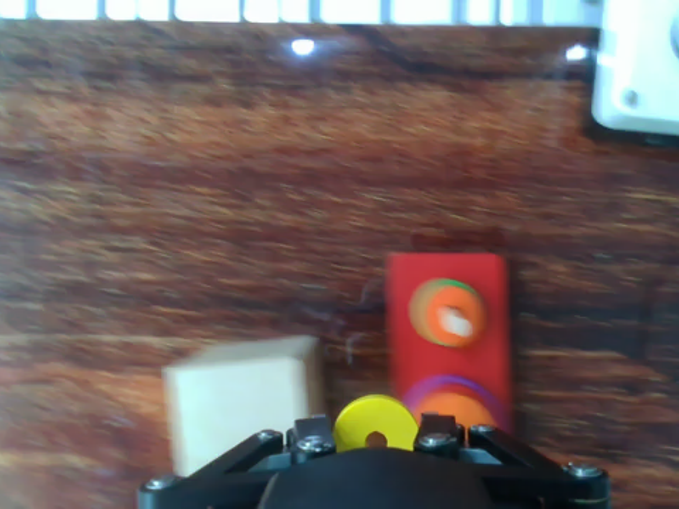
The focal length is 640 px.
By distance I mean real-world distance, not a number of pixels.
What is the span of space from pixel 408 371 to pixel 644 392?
0.129 meters

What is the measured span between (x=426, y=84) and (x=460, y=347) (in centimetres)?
14.3

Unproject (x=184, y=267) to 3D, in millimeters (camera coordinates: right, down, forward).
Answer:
(-85, 7, 361)

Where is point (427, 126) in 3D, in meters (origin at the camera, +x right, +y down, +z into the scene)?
(0.048, -0.070, 0.345)

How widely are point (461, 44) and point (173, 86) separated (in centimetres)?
16.0

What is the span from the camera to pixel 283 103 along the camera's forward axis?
13.92 inches

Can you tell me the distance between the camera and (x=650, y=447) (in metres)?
0.337

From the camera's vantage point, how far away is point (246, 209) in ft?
1.171

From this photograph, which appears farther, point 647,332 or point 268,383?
point 647,332

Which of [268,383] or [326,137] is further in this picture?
[326,137]

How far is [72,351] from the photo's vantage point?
1.211 ft

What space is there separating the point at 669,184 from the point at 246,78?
9.30 inches

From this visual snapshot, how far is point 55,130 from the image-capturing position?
36.7cm

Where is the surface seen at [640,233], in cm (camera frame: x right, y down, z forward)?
(16.2, -1.1, 33.4)

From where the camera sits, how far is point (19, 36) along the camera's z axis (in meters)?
0.369

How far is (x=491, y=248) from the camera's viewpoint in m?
0.343

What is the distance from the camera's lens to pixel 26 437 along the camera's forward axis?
0.373m

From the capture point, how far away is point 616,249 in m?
0.336

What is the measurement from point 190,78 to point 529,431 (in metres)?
0.268

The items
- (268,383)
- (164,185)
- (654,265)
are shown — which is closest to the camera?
(268,383)

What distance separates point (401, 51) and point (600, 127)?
0.115m

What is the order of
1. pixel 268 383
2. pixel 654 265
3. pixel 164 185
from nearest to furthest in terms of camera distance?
pixel 268 383 → pixel 654 265 → pixel 164 185
